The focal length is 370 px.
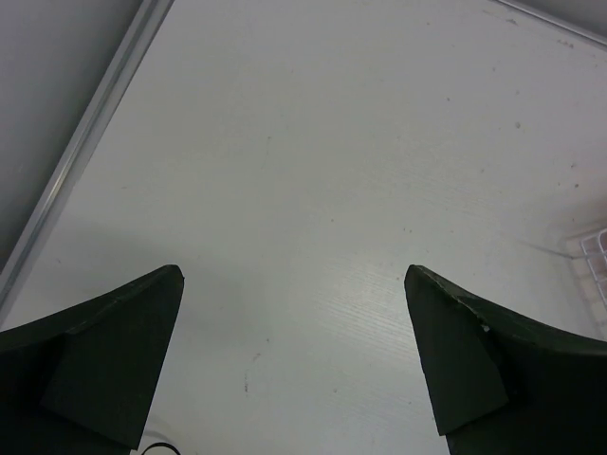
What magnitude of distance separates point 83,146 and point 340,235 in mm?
313

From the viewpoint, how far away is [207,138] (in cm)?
43.3

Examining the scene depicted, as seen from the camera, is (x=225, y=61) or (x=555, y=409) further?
(x=225, y=61)

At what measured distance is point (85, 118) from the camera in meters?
0.424

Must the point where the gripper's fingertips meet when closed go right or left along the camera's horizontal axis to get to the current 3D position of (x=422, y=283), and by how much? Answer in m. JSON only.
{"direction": "right", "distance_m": 0.047}

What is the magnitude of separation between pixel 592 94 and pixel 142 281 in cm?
61.0

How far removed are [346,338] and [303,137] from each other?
239 millimetres

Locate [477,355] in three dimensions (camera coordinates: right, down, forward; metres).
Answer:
(0.041, 0.030, 0.088)

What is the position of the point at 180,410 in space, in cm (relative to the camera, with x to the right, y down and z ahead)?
(-13.1, 18.6, 38.4)

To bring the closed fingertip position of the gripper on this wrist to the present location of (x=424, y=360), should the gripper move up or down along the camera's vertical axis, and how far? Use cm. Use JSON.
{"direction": "down", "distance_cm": 2.8}

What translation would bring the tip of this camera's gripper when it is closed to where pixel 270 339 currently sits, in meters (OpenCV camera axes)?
(-0.033, 0.100, 0.254)

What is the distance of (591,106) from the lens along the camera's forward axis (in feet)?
1.607

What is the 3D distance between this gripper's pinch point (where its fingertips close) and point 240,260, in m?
0.273

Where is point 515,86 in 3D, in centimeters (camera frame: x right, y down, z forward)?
(27.6, -19.3, 48.4)

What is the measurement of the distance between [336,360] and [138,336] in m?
0.325

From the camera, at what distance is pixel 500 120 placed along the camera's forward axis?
47.4 cm

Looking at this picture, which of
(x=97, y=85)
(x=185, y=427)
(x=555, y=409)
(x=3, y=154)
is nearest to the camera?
(x=555, y=409)

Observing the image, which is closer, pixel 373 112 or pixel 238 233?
pixel 238 233

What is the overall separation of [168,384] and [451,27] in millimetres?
561

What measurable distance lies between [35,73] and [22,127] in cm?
6.3

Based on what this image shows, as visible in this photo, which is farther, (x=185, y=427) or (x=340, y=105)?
(x=340, y=105)

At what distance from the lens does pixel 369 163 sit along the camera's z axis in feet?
1.467

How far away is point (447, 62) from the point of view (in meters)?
0.480

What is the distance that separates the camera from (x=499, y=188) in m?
0.458

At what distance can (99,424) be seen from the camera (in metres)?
0.091

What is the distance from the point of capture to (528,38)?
49.8 cm

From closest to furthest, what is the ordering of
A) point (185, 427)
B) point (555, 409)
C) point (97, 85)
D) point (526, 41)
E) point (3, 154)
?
point (555, 409), point (185, 427), point (3, 154), point (97, 85), point (526, 41)
